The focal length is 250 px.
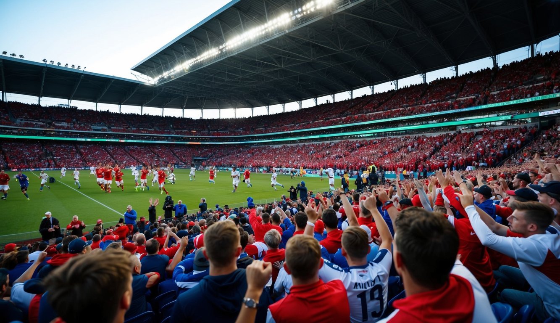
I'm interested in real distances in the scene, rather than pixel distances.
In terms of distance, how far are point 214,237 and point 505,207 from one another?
586 cm

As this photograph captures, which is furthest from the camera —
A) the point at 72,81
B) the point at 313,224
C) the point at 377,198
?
the point at 72,81

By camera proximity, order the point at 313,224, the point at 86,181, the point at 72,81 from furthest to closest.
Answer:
the point at 72,81 → the point at 86,181 → the point at 313,224

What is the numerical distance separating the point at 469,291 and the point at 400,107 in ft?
155

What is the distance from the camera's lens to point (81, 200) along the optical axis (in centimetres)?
1744

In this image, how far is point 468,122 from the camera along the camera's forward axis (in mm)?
33719

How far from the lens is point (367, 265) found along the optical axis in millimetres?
2623

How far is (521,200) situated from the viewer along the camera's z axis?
4145mm

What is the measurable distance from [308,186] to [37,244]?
71.3 ft

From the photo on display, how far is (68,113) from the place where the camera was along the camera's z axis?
55281 millimetres

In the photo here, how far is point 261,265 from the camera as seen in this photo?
175 centimetres

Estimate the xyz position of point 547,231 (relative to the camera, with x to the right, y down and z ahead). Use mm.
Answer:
(3518, 921, 3254)

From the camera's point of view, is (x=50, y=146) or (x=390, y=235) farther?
(x=50, y=146)

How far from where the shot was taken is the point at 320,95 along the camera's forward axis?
60844 millimetres

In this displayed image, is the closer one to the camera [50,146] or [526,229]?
[526,229]

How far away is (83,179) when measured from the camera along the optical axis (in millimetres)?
30375

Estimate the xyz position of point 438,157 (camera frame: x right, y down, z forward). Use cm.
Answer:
(1945, -44, 3027)

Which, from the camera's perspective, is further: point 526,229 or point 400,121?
point 400,121

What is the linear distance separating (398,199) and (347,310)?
5.03 m

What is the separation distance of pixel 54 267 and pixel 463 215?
705cm

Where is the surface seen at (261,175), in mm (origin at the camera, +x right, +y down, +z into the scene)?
(-3190, 2356, 42656)

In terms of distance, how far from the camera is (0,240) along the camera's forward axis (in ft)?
30.2

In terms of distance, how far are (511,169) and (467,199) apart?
1608cm
